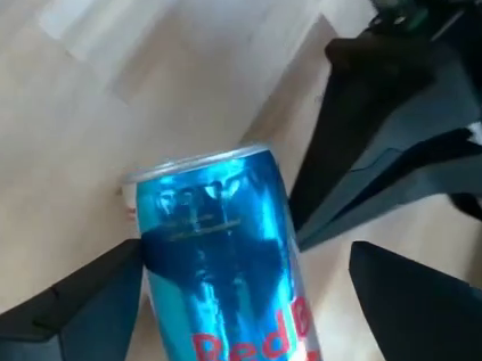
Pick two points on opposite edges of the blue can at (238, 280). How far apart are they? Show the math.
Actual span ≈ 4.2 cm
Opposite edges: (151, 299), (297, 268)
Apparent span = √((297 − 151)² + (299 − 268)²) = 149 px
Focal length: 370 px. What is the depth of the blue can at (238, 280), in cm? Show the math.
Depth = focal length × actual span ÷ apparent span = 370 × 4.2 ÷ 149 = 10.4 cm
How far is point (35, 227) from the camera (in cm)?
12.1
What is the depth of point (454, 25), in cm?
10.4
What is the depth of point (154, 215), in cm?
9.9
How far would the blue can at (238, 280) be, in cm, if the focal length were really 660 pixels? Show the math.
Depth = focal length × actual span ÷ apparent span = 660 × 4.2 ÷ 149 = 18.6 cm
